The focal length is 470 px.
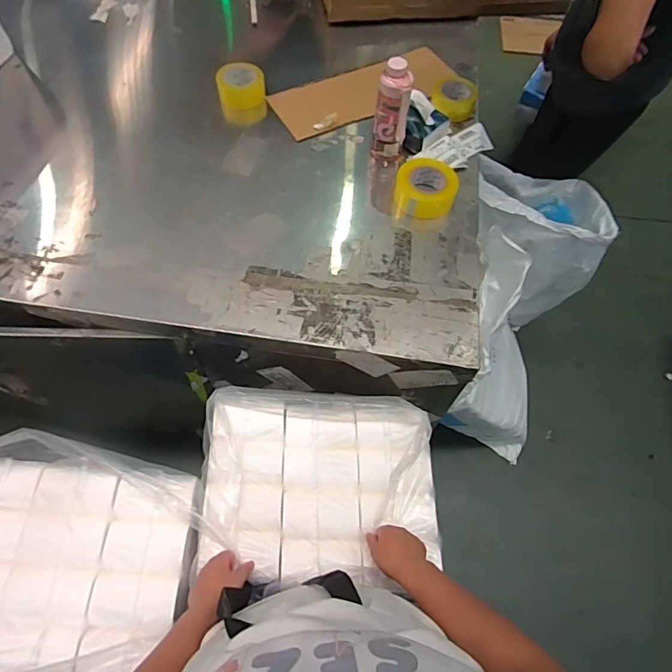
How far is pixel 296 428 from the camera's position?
82.6 centimetres

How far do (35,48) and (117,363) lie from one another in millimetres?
1105

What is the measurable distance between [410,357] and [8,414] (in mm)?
1262

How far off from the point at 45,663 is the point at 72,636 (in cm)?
4.2

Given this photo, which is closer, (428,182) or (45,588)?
(45,588)

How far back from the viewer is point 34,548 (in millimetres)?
718

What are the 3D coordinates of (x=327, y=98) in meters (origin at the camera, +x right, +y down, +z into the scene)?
(-0.022, -0.602, 1.186)

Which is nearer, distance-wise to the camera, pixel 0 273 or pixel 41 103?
pixel 0 273

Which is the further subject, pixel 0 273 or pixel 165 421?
pixel 165 421

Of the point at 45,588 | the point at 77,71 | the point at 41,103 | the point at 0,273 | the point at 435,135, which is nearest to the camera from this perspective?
the point at 45,588

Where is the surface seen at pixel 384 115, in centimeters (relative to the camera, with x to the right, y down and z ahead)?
(10.5, -48.1, 101.9)

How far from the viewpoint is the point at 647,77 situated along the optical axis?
1.081 meters

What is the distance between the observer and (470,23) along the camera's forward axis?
1.400 m

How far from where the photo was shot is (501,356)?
1.413 metres

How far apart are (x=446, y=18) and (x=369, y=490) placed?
1365 millimetres

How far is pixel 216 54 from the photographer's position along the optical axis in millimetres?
1340

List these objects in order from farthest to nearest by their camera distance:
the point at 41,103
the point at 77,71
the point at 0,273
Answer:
the point at 77,71 > the point at 41,103 > the point at 0,273

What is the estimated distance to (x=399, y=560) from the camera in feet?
2.111

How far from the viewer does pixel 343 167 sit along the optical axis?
3.564 feet

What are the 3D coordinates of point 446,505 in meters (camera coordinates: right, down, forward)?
(0.375, 0.577, 1.592)

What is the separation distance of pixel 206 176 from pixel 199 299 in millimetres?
331

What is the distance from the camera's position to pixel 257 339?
0.894 metres

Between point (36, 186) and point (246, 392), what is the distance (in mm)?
667
